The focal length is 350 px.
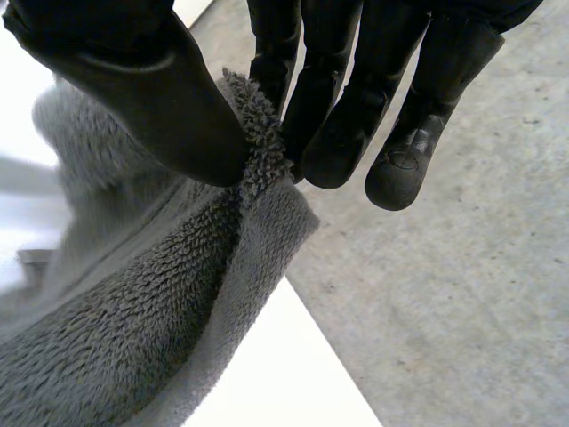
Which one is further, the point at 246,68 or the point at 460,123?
the point at 246,68

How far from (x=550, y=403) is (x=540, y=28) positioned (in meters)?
0.665

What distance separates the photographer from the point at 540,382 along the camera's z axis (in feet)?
1.974

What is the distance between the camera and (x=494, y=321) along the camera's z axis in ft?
2.086

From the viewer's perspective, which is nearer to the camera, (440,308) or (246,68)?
(440,308)

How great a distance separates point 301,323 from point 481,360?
1.117 ft

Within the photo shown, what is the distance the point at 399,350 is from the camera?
0.702m

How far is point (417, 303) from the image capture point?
69.3 centimetres

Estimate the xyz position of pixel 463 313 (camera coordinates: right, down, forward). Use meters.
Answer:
(0.345, 0.195, 0.658)

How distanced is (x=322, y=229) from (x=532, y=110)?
45.5cm

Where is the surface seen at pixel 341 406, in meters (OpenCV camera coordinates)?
(0.109, 0.355, 0.629)

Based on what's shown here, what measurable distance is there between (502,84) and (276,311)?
1.989 feet

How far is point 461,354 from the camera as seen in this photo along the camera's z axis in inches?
25.78

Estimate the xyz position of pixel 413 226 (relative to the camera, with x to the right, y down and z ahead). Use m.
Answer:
(0.267, 0.032, 0.704)

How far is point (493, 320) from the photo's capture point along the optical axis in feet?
2.089

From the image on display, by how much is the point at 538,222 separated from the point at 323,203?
40.3 cm

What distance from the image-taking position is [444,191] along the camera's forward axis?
68.4 cm

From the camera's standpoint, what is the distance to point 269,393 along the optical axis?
49.5cm

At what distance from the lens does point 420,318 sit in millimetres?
688

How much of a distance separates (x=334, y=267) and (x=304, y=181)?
0.674 feet
